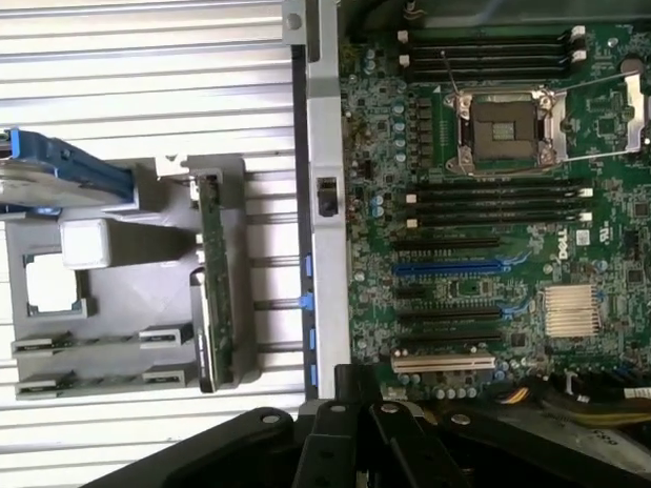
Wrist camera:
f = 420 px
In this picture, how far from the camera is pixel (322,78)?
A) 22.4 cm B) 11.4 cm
A) 22.4 cm

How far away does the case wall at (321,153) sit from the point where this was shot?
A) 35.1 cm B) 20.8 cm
B) 20.8 cm

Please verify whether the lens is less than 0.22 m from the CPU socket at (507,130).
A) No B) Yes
A) No

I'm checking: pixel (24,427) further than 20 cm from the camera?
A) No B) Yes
B) Yes

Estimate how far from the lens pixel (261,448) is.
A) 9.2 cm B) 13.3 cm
A) 9.2 cm

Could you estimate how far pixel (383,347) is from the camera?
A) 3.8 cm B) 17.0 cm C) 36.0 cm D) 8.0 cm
C) 36.0 cm

